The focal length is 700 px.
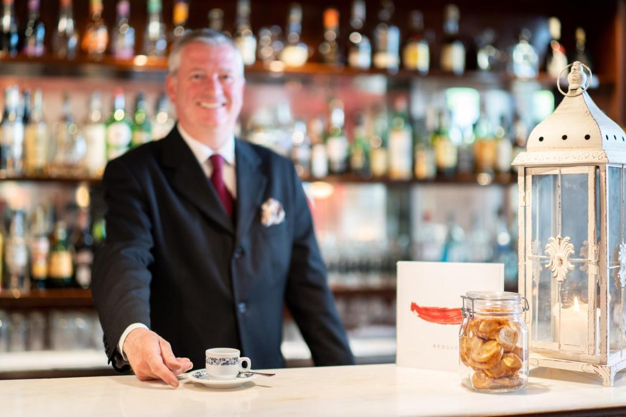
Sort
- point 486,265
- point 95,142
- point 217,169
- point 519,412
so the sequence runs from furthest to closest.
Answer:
point 95,142, point 217,169, point 486,265, point 519,412

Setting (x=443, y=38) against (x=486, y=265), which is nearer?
(x=486, y=265)

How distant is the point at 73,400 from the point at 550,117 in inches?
41.3

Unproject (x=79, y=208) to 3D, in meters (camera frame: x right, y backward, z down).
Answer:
(-1.05, -3.16, 0.00)

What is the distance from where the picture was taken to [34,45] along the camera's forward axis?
3025 millimetres

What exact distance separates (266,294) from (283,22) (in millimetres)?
1785

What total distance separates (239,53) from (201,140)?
0.99 feet

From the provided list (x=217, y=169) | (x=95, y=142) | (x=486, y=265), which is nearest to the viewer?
(x=486, y=265)

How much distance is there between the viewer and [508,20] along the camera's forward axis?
3619 millimetres

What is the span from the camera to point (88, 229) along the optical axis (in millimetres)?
3131

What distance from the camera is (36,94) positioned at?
317cm

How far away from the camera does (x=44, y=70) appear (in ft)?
9.94

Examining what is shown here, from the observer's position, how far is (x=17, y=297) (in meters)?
2.84

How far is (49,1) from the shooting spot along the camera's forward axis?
3.13 m

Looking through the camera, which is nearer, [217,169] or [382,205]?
[217,169]

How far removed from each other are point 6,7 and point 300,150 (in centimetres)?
142

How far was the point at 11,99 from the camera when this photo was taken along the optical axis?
307 cm

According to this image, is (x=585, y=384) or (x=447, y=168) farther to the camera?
(x=447, y=168)

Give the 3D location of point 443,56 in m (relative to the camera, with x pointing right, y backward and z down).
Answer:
(0.63, -3.41, -0.74)

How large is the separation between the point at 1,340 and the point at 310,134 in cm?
166

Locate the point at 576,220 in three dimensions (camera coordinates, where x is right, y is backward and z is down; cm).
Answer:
(51, -136, 2)

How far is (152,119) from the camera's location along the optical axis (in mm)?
3205

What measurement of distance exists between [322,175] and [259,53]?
2.10ft
